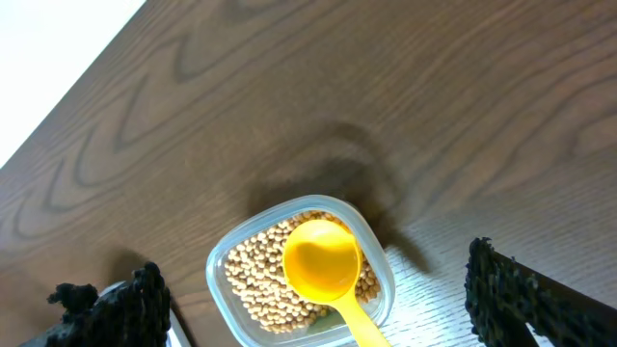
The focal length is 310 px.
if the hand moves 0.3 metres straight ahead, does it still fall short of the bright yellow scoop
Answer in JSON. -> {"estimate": false}
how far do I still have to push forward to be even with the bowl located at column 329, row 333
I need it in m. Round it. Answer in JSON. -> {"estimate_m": 0.11}
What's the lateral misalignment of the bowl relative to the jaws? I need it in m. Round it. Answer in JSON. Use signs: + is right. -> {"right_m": 0.02}
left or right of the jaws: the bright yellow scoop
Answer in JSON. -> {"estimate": "right"}
